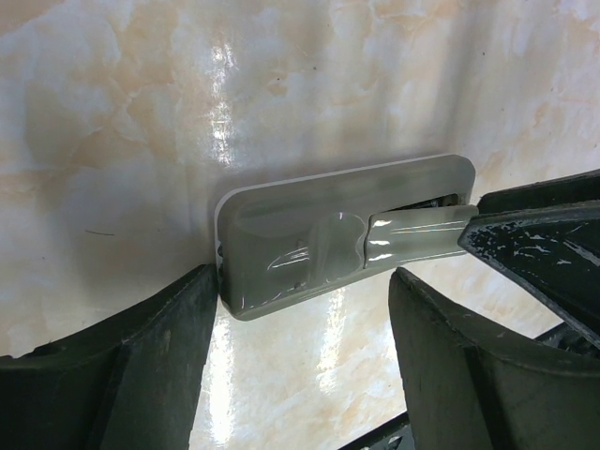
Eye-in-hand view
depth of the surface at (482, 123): 21.3 cm
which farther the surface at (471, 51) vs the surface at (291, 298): The surface at (471, 51)
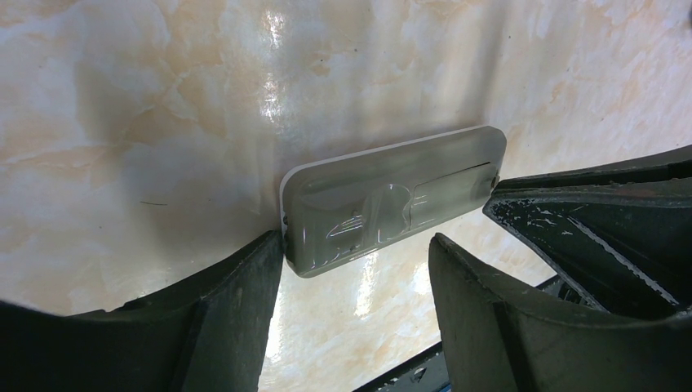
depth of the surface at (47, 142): 9.4 cm
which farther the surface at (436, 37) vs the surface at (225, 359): The surface at (436, 37)
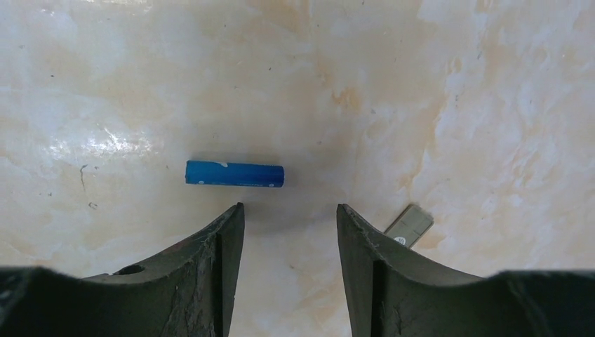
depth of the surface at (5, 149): 11.5 cm
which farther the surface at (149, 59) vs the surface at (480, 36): The surface at (480, 36)
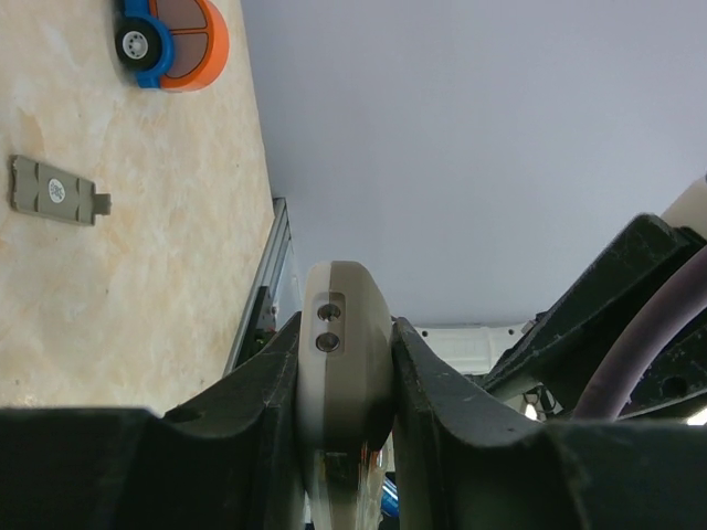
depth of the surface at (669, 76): 64.6 cm
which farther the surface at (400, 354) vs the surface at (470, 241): The surface at (470, 241)
